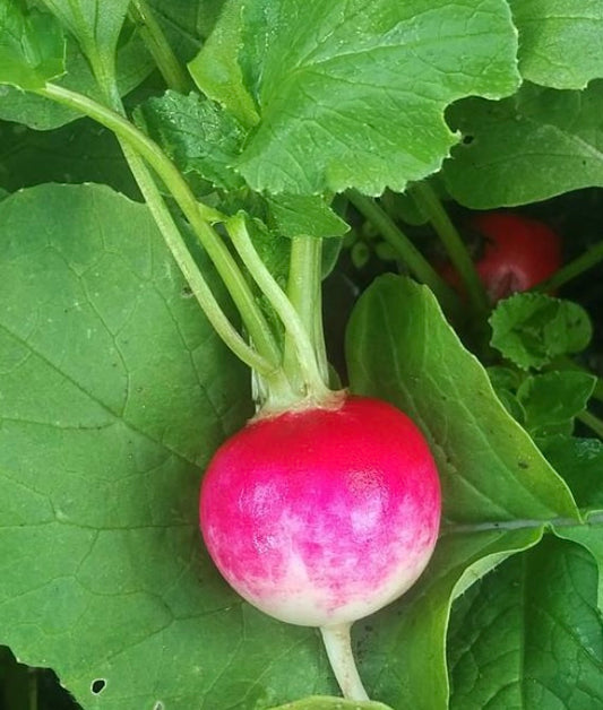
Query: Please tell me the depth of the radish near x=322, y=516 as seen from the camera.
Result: 11.8 in
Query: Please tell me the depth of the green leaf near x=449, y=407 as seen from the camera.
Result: 12.7 in
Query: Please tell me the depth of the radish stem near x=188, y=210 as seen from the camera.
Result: 11.8 in
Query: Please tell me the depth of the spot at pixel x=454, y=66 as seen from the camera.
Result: 11.0 in
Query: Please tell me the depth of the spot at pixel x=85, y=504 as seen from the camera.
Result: 12.5 in
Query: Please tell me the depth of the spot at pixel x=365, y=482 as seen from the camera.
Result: 11.9 in
